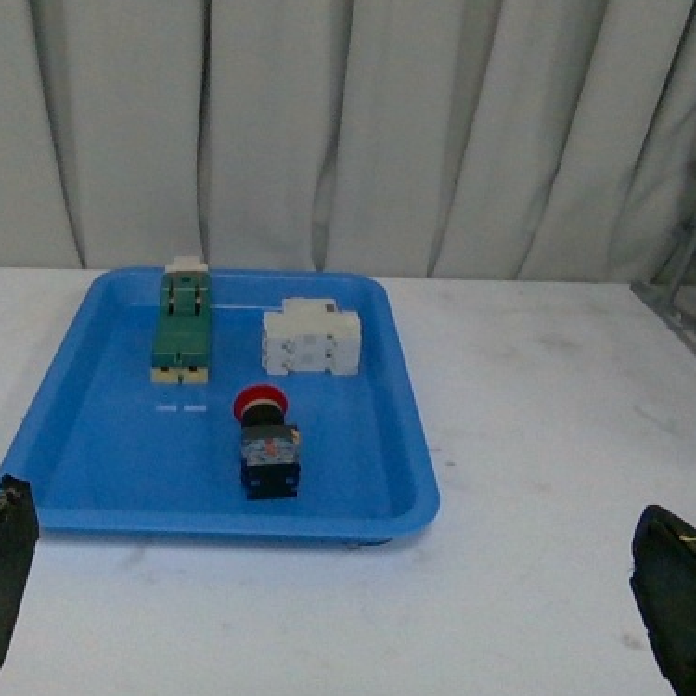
Projected onto the approach axis, the distance from the fingertips to the button at (268, 437) comes to 302 mm.
